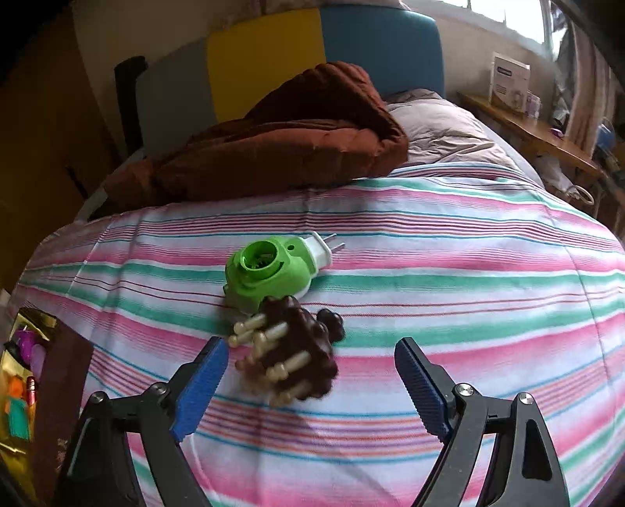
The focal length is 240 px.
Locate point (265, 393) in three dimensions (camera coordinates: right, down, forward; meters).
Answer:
(-0.030, 0.078, 0.140)

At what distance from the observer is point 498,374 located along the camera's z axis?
0.394ft

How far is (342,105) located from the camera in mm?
254

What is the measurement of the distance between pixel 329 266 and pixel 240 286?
7.5 centimetres

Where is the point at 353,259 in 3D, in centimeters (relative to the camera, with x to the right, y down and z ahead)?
(3.5, -1.1, 19.8)

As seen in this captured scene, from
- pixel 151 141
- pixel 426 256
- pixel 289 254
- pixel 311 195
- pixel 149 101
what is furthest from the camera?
pixel 151 141

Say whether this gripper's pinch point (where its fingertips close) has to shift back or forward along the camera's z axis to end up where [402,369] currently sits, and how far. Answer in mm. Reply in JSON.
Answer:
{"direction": "back", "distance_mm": 27}

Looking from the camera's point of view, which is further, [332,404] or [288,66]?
[288,66]

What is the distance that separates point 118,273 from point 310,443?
278mm

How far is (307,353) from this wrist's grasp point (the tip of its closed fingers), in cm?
2.2

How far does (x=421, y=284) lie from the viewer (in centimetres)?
17.3

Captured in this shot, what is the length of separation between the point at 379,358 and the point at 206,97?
0.87m

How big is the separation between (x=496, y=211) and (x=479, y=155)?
0.15 m

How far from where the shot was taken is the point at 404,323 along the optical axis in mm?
158

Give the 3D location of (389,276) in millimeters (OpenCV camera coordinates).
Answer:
(61, 3, 181)

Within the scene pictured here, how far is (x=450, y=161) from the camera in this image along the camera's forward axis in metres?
0.30

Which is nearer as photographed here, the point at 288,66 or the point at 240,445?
the point at 240,445

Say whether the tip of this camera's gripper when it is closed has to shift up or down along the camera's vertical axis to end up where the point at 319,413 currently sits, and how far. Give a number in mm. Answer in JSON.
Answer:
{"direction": "down", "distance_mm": 50}

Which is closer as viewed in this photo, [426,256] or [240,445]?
[240,445]

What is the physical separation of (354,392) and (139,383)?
16.6 centimetres

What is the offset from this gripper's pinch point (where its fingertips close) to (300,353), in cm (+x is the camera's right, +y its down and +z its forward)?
(-0.6, 0.1, -2.1)

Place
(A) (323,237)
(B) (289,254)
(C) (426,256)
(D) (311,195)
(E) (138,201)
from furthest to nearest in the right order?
(E) (138,201)
(D) (311,195)
(A) (323,237)
(C) (426,256)
(B) (289,254)

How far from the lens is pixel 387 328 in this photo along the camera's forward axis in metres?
0.16

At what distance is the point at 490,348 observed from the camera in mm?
133

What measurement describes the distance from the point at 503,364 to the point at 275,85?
806mm

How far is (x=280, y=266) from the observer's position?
6.17 inches

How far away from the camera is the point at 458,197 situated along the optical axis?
232 millimetres
